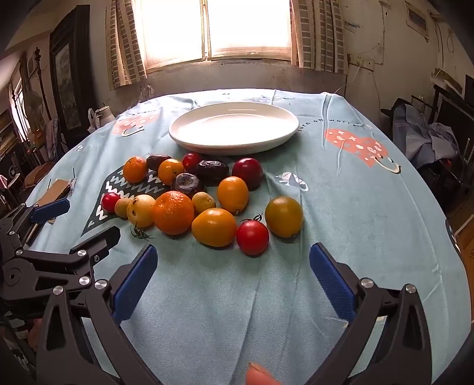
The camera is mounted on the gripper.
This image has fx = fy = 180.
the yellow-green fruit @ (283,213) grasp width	3.8 cm
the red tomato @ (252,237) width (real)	2.9 cm
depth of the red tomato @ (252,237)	15.4 cm
